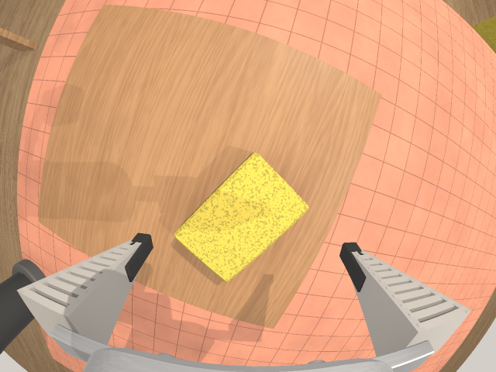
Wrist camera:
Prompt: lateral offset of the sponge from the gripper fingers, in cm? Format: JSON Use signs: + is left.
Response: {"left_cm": 0.5}

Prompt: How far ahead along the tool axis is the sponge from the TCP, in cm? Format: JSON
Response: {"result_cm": 4.9}

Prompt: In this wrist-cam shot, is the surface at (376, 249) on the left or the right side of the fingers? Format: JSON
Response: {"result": "right"}

